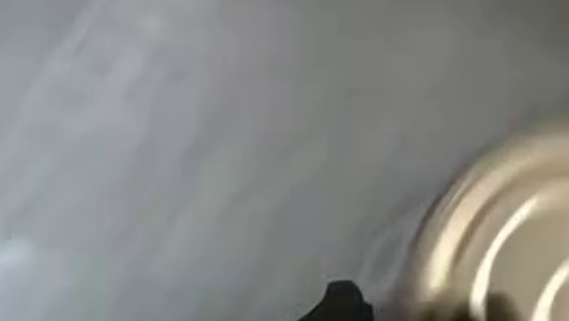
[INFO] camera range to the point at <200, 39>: 14.4 centimeters
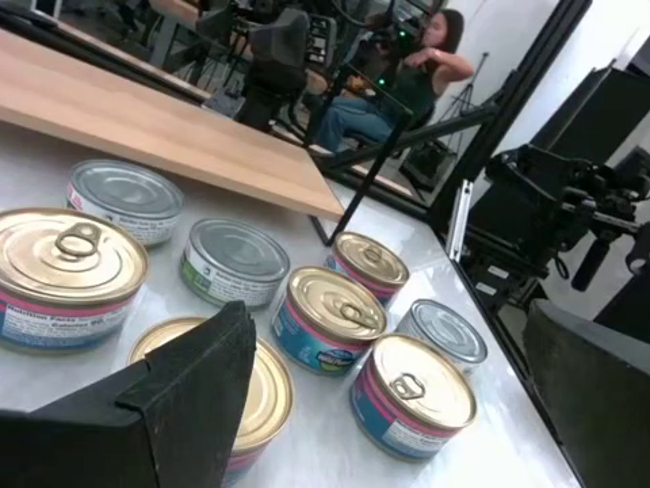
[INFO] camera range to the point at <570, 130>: 301.9 centimeters
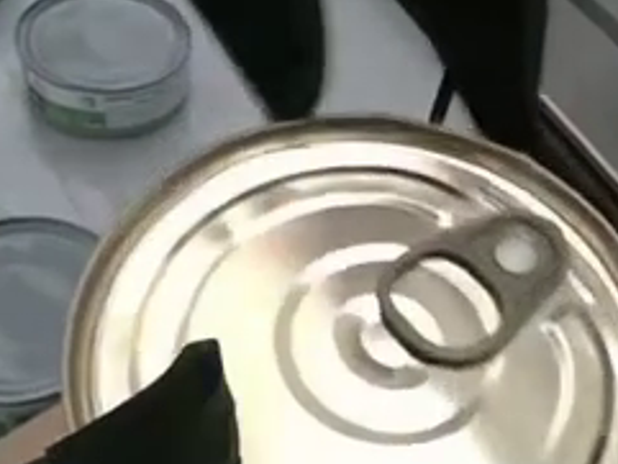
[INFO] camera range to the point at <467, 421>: 10.9 centimeters
